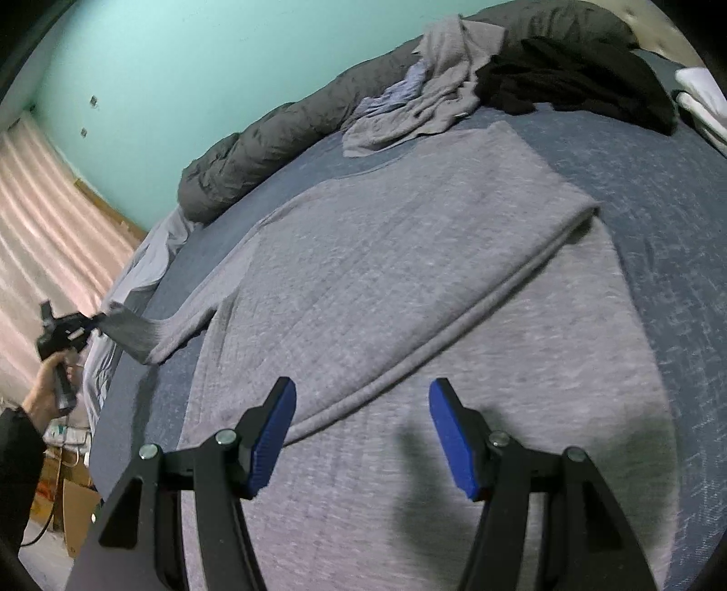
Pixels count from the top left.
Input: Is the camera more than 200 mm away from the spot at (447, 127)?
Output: Yes.
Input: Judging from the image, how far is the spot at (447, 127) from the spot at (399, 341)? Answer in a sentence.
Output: Taking depth into account, the spot at (447, 127) and the spot at (399, 341) are 401 mm apart.
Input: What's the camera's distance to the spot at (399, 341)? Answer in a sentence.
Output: The depth at the spot at (399, 341) is 188 mm.
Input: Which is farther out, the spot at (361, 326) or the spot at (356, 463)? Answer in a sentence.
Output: Of the two, the spot at (361, 326) and the spot at (356, 463), the farther is the spot at (361, 326).
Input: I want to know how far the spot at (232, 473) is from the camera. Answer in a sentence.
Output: Seen from the camera, the spot at (232, 473) lies at a depth of 64 mm.
